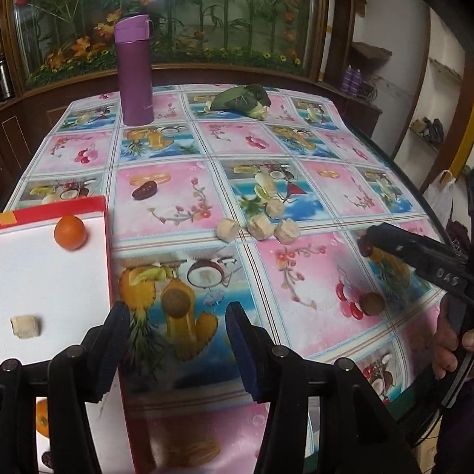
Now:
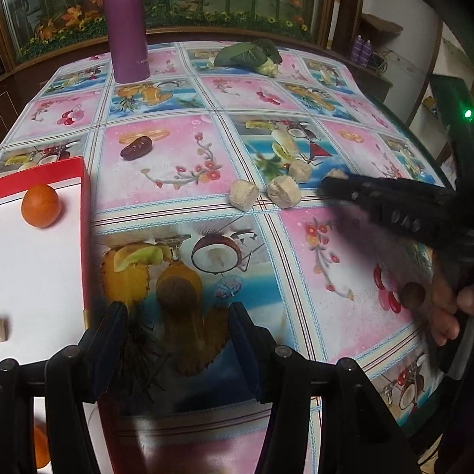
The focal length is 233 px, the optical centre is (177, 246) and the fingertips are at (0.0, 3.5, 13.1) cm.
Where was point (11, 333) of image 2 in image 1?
[44, 330]
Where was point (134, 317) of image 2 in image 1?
[143, 319]
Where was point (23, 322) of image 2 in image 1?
[54, 321]
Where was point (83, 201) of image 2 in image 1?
[106, 232]
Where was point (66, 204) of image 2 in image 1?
[90, 232]
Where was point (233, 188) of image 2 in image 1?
[219, 225]
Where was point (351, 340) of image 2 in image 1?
[314, 339]
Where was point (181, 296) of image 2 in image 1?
[179, 304]
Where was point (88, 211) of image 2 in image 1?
[109, 240]
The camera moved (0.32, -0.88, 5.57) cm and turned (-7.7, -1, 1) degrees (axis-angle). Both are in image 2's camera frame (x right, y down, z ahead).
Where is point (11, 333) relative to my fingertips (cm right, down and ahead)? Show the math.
In image 1: (44, 330)
Lens distortion: too large to triangulate
Depth ≈ 12.2 cm
Right of the camera ≈ -11.4 cm
Down from the camera ≈ 6.0 cm
Offset = (right, down, depth) - fingertips = (-11.4, 6.0, 12.2) - (0.0, 3.5, 13.1) = (-11.4, 2.5, -0.9) cm
Would closing now pinch that exact spot? no
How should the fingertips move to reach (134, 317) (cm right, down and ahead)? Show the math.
In image 1: (143, 319)
Lens distortion: small
Corrected for the turn = (143, 319) rotated by (7.7, 1, -1) degrees = (149, 286)
Disparity in y = 286 - 317 = -31 px
Pixels from centre = 286 - 246 = 40 px
Depth = (focal length · move down - pixels from centre · move ahead) / disparity = (233 · (-0.88) - 40 · 5.57) / (-31) = (-205.04 - 222.8) / (-31) = -427.84 / (-31) = 13.8 cm
Right of the camera ≈ -2.7 cm
Down from the camera ≈ 4.4 cm
Offset = (right, down, depth) - fingertips = (-2.7, 4.4, 13.8) - (0.0, 3.5, 13.1) = (-2.7, 0.9, 0.7) cm
Would closing now pinch that exact spot? maybe
